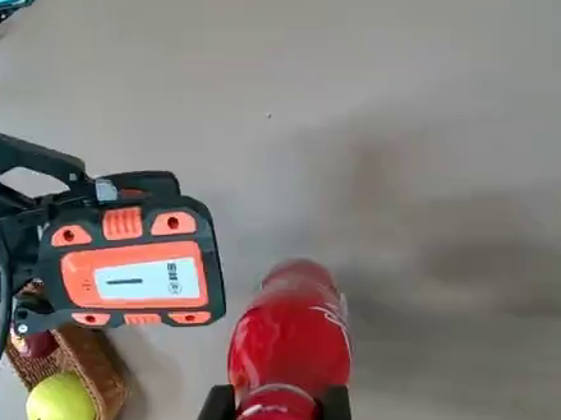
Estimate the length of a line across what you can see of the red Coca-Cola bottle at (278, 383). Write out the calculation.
True size ≈ 3.7 cm
Endpoints: (231, 383), (337, 384)
Size in pixels = √((337 - 231)² + (384 - 383)²) = 106 px
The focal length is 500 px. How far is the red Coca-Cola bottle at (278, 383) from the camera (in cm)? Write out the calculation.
Distance from the camera = focal length × true size / size in pixels = 500 × 3.7 / 106 = 17.5 cm
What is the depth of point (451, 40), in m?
0.40
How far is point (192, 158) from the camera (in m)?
0.61
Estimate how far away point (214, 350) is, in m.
0.63
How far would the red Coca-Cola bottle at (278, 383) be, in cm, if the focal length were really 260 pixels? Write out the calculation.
Distance from the camera = focal length × true size / size in pixels = 260 × 3.7 / 106 = 9.1 cm
